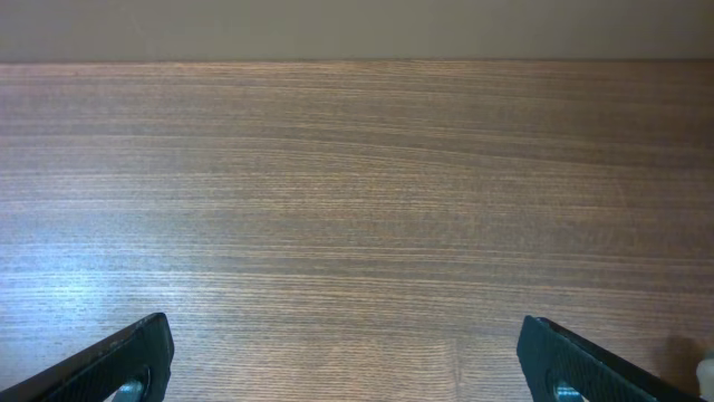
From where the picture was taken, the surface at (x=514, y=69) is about 0.387 meters away.
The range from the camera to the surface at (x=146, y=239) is 0.303 meters.
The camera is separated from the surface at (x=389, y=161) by 0.338 meters.
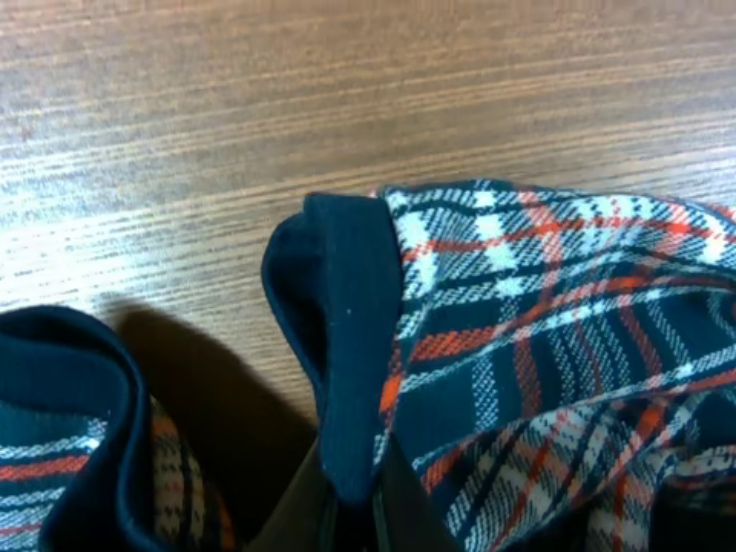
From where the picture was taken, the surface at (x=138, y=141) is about 0.152 meters away.
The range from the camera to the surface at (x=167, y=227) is 0.154 meters.
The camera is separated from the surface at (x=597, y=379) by 0.145 meters.
